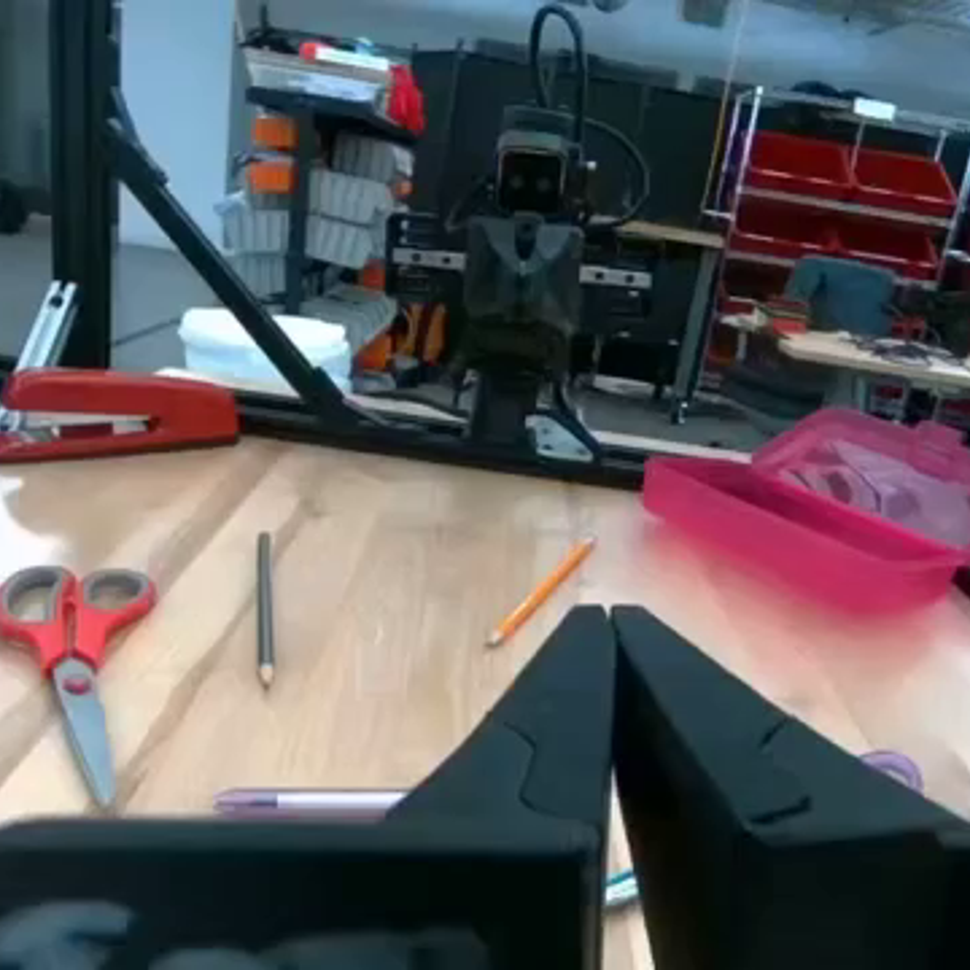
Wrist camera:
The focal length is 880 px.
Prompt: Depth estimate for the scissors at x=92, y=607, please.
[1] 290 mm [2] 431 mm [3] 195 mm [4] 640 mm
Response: 2

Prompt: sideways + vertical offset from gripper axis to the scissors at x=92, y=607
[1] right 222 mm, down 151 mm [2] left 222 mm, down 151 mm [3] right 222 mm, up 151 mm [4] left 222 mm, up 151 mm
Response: 2

